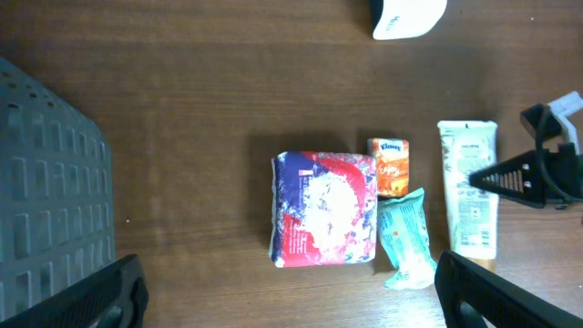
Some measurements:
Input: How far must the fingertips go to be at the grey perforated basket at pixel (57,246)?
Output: 0.234 metres
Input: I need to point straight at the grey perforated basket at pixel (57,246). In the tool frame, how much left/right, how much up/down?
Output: 0.187 metres to the left, then 0.089 metres down
